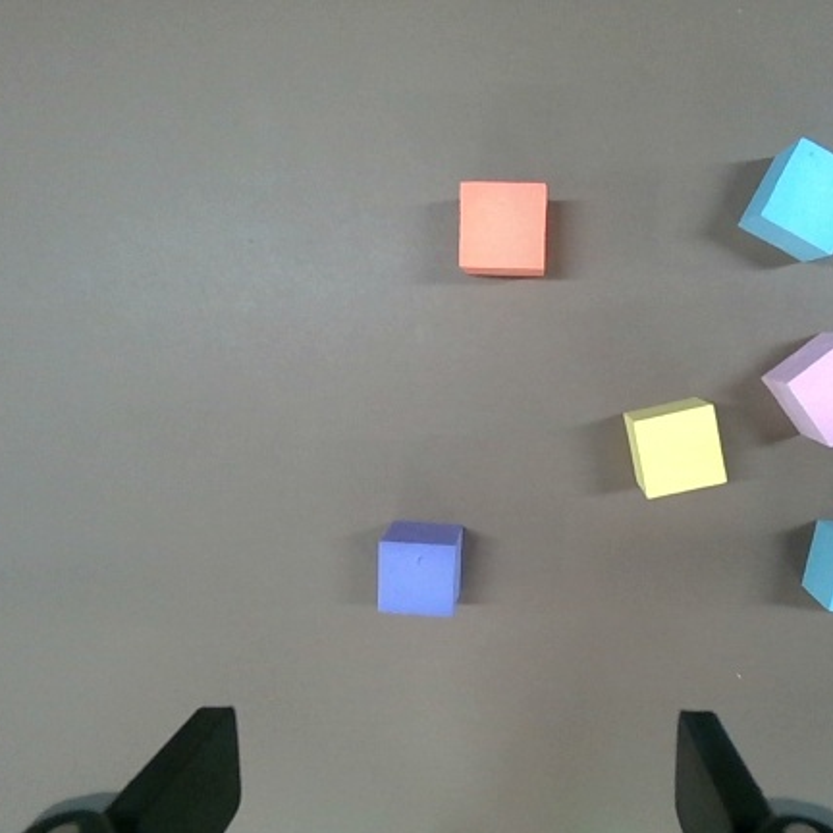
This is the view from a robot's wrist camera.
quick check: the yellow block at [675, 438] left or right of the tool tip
Right.
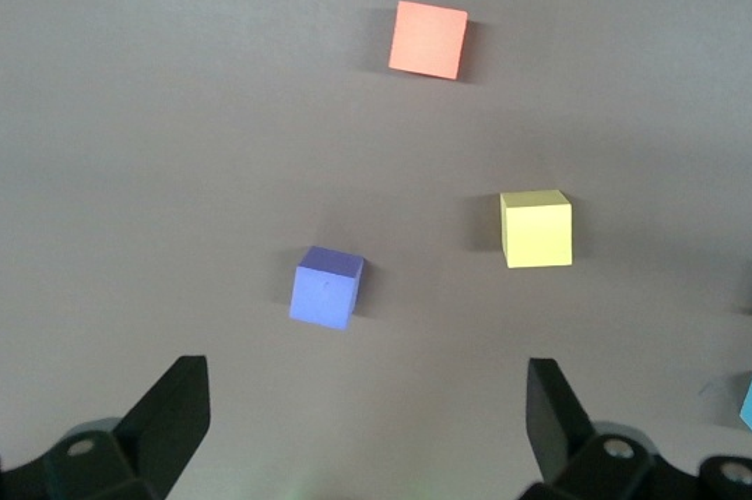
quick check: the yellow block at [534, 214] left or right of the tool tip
Right.
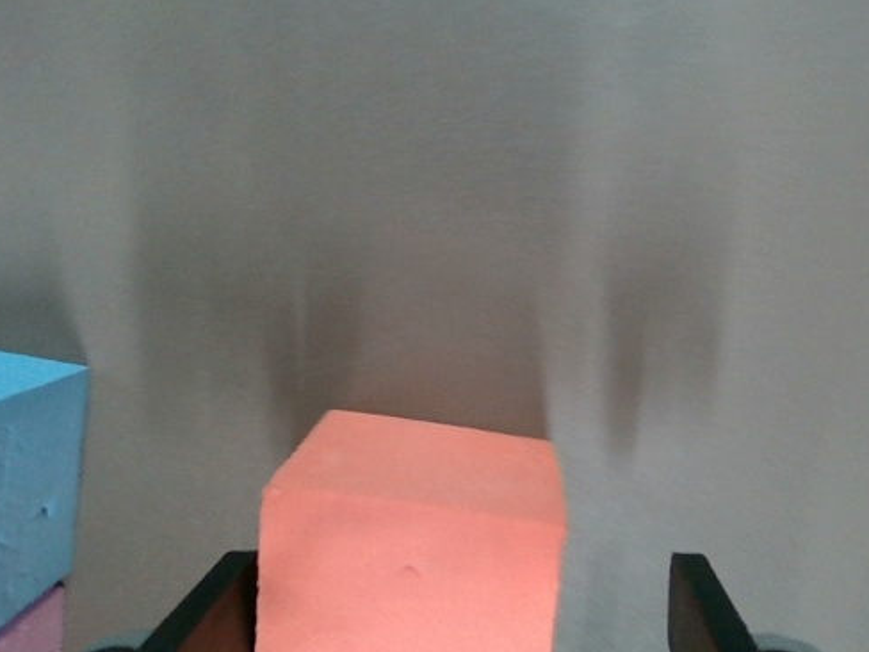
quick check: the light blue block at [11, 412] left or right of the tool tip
Left.
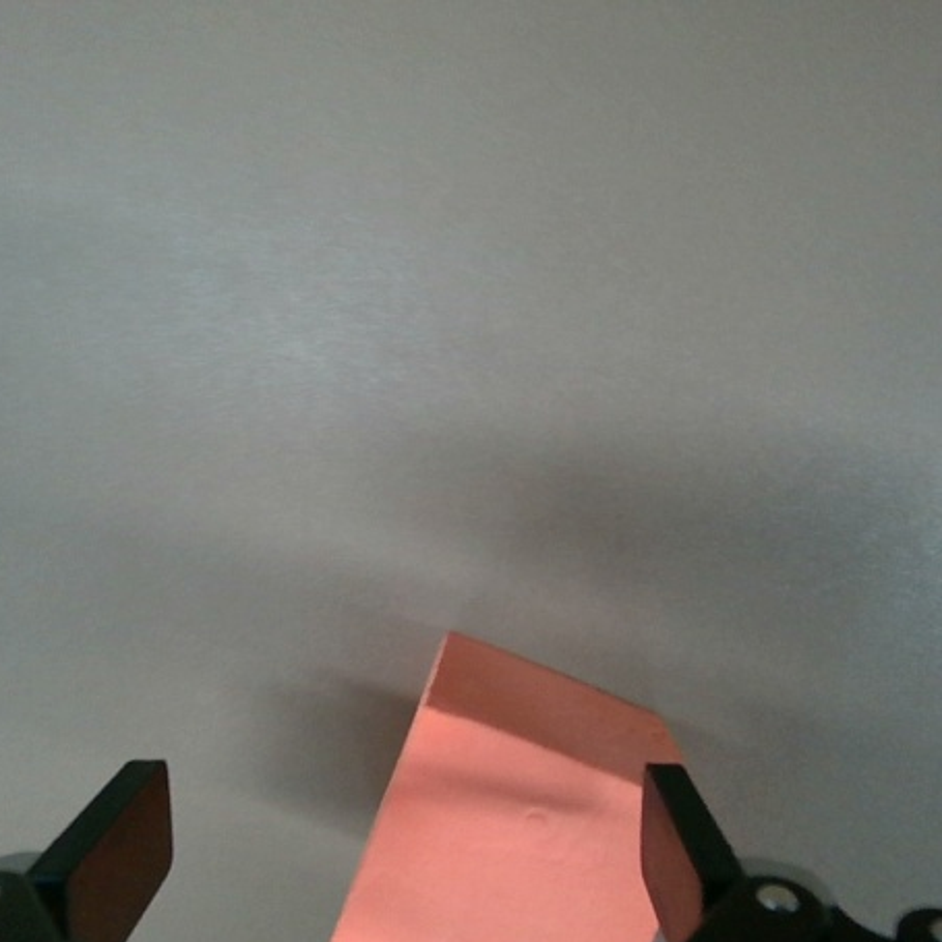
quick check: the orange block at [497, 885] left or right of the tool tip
Right.
